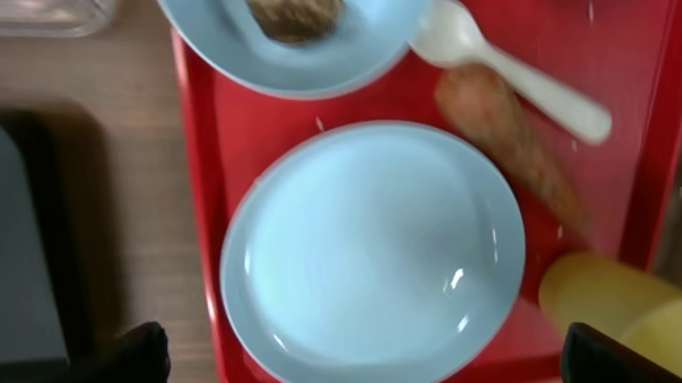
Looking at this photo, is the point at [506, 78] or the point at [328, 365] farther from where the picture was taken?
the point at [328, 365]
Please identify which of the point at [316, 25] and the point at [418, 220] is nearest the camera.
the point at [316, 25]
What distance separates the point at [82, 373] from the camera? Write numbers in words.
three inches
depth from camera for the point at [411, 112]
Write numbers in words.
ten inches
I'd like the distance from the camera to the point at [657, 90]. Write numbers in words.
ten inches
